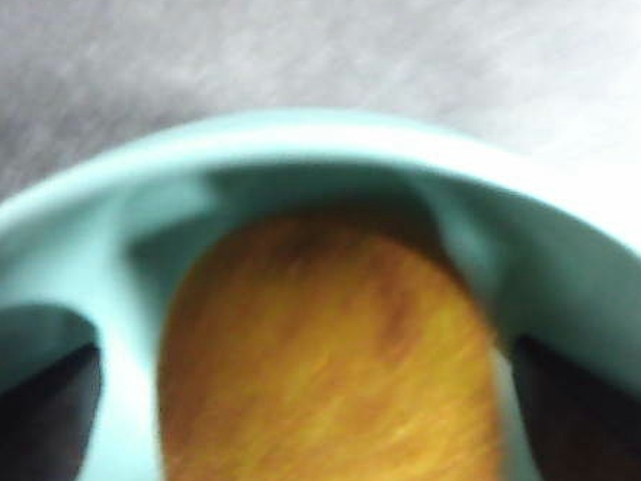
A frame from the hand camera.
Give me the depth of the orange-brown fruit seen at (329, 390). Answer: 9.2cm from the camera.
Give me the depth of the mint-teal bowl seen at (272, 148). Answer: 7.2cm from the camera.
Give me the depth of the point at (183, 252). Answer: 11.0cm from the camera.
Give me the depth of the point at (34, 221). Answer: 8.3cm from the camera.
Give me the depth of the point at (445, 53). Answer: 12.3cm from the camera.
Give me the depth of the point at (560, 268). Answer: 10.4cm from the camera.
